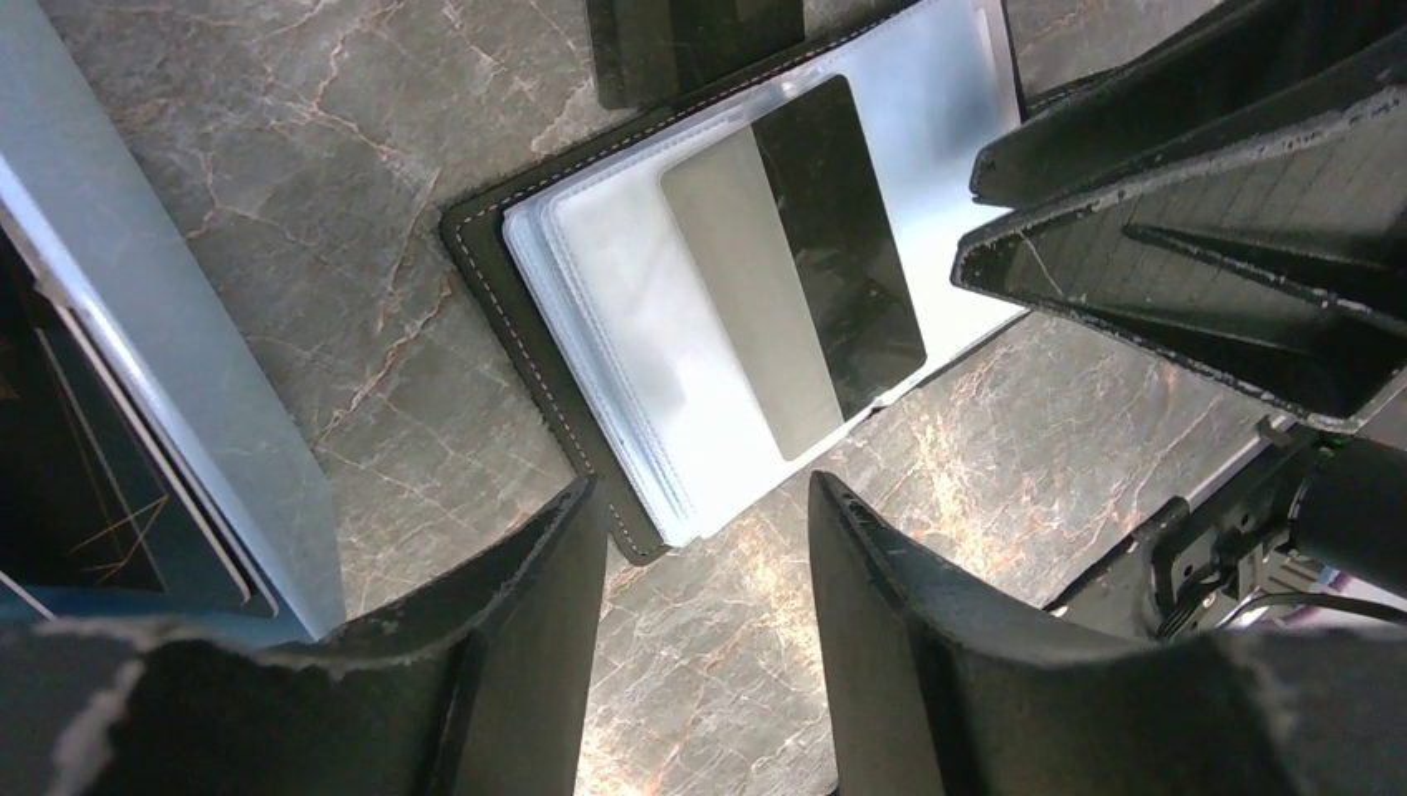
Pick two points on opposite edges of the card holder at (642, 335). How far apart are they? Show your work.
Actual size ≈ 9.6 cm
Edges: (706, 91), (864, 414)
Size in pixels = √((864 − 706)² + (414 − 91)²) = 360 px
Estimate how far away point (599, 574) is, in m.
0.137
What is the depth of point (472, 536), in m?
0.176
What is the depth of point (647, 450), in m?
0.178
